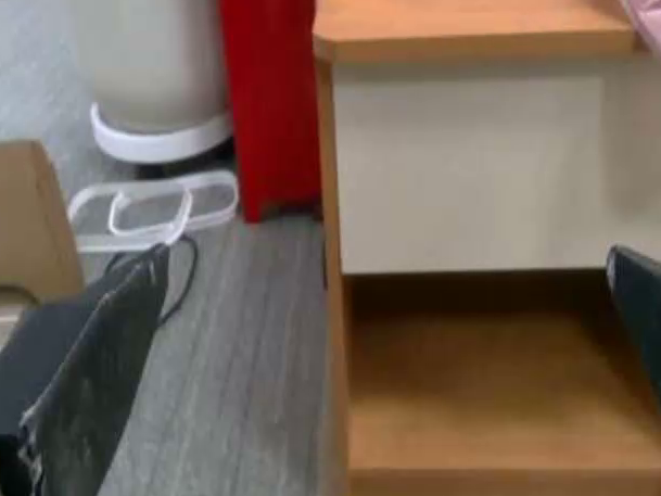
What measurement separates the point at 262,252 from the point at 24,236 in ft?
1.263

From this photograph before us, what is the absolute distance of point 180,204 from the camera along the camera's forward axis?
3.488 feet

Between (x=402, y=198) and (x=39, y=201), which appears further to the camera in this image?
(x=39, y=201)

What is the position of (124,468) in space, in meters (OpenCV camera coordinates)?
(-0.268, 0.215, 0.690)

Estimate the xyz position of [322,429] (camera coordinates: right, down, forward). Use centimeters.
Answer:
(-1.0, 18.2, 71.1)

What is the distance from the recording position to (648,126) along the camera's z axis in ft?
1.269

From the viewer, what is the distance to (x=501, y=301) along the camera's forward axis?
75.0 cm

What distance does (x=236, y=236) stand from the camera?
1.004m

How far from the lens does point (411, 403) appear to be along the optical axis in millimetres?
641

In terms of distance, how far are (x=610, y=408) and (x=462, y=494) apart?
0.192 metres

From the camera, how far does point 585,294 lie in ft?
2.442

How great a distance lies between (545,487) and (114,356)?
59.5 cm

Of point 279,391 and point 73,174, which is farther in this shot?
point 73,174

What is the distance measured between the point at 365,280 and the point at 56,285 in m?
0.520

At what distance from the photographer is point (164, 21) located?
3.163ft

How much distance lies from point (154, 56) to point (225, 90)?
0.503 ft

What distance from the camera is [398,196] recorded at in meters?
0.431

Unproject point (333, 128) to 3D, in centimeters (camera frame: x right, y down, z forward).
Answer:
(0.2, -6.9, 40.7)

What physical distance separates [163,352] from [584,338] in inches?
23.97

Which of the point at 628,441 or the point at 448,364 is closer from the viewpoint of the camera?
the point at 628,441

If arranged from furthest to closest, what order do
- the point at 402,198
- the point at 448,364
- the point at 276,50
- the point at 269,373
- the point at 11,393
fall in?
the point at 276,50, the point at 269,373, the point at 448,364, the point at 402,198, the point at 11,393

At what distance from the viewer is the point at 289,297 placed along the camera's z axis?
2.904 ft

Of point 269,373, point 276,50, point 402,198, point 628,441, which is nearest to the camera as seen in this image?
point 402,198
